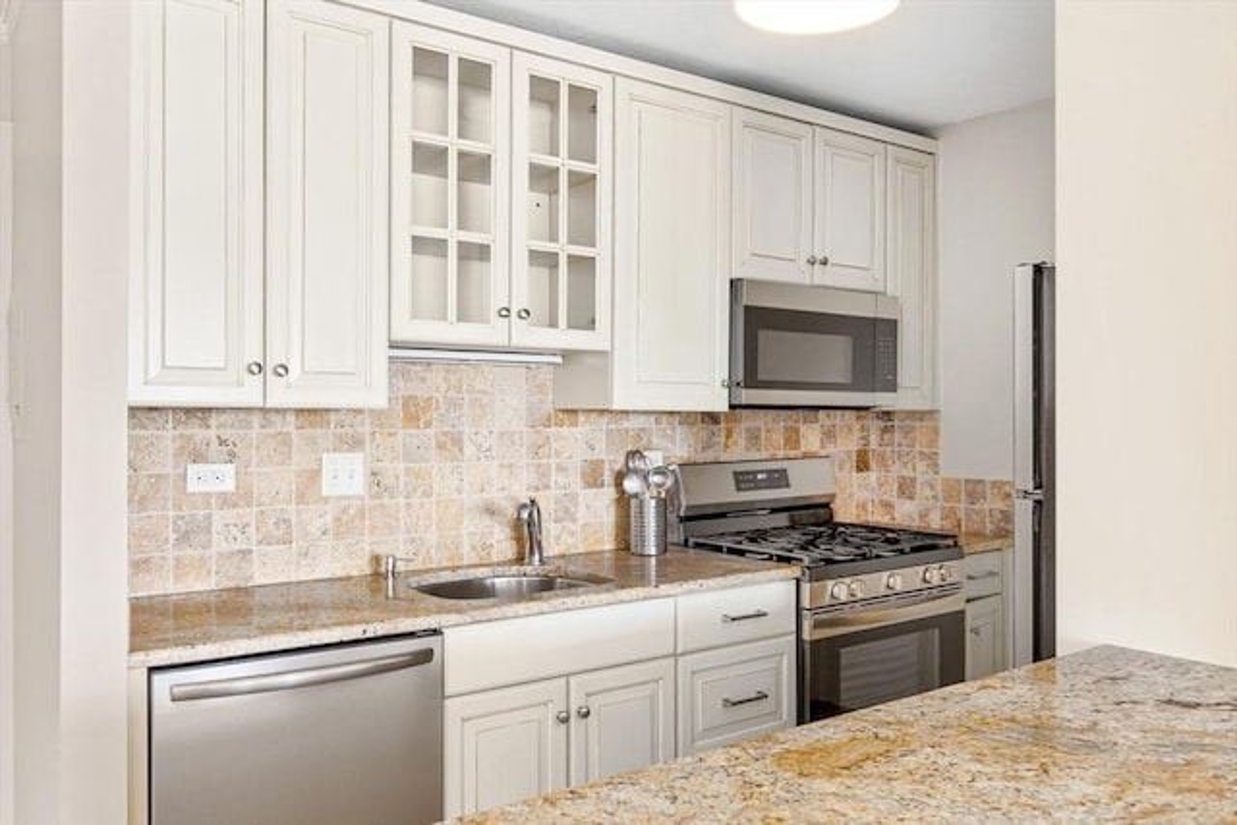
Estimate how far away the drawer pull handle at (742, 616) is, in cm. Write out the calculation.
Edges: (722, 619), (768, 613)
Actual size ≈ 13.1 cm
Size in the image = sqrt((768 - 722)^2 + (619 - 613)^2) = 46 px
Focal length ≈ 1010 px
Depth = focal length * actual size / size in the image = 1010 * 13.1 / 46 = 287.6 cm
